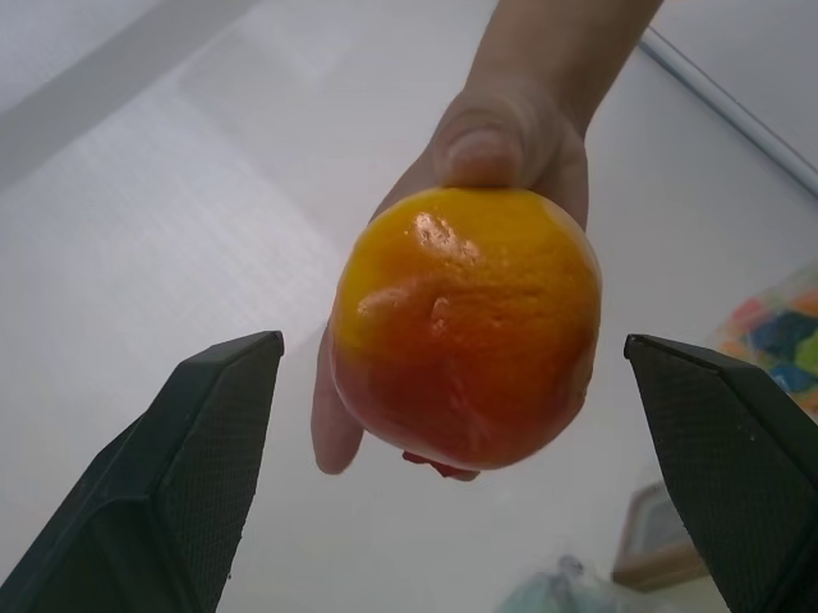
Q1. Width across the fruit seen at (464, 322), please.
[A] 85 millimetres
[B] 55 millimetres
A1. B

Q2. In this picture, how far from the camera is the fruit seen at (464, 322)?
[A] 94 millimetres
[B] 61 millimetres
A2. A

